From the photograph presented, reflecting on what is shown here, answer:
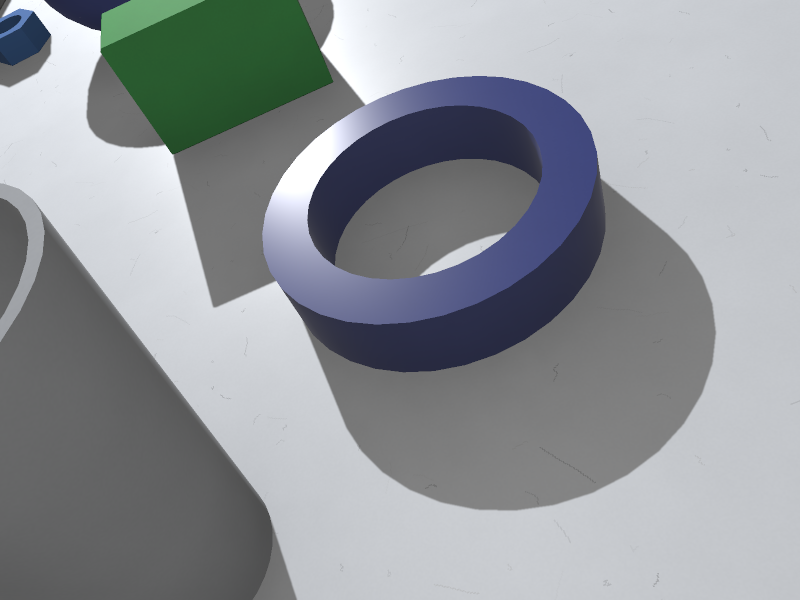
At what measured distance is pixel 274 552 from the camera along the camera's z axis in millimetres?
195

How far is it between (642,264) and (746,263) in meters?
0.027

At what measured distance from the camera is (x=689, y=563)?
162 mm

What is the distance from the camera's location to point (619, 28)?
0.949ft

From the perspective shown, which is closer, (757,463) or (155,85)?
(757,463)

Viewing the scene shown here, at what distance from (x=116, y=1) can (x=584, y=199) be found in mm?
279

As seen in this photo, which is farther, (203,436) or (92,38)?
(92,38)

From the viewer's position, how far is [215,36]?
0.301m

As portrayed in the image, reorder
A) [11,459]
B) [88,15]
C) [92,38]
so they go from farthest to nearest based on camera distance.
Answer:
1. [92,38]
2. [88,15]
3. [11,459]

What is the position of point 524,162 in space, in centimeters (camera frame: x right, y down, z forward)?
(4.2, -4.7, 25.1)

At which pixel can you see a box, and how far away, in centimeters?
(211, 62), 30.8 centimeters

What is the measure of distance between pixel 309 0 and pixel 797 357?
302mm

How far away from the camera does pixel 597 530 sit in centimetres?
17.2

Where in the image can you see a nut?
(21, 36)

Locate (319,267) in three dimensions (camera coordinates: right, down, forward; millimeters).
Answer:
(-24, -10, 222)

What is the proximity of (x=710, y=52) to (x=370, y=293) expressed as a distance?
15.7cm

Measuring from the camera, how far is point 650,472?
0.581ft

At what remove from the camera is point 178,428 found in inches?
6.10

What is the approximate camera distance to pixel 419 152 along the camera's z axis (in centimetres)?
26.9
